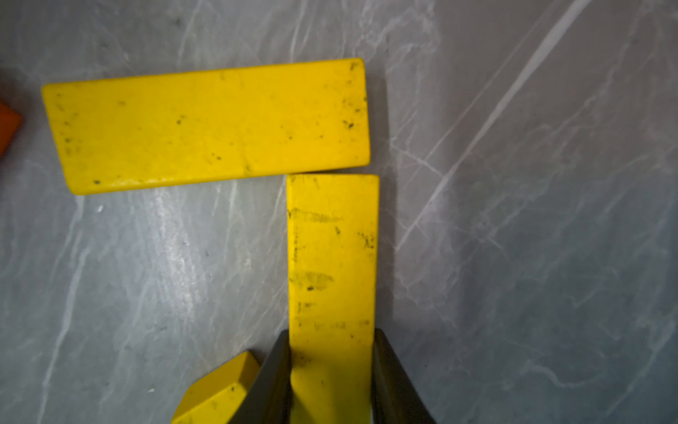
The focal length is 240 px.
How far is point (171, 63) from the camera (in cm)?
7.9
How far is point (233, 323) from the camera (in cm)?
9.5
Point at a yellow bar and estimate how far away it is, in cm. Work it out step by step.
Pixel: (332, 257)
Opposite edges: (288, 298), (375, 298)
Size in pixels = 375 - 288 = 87 px
Actual size ~ 2.9 cm
Depth = focal length * actual size / size in pixels = 240 * 2.9 / 87 = 8.0 cm
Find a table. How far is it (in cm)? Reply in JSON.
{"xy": [512, 221], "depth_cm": 9.7}
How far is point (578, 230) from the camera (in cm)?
10.0
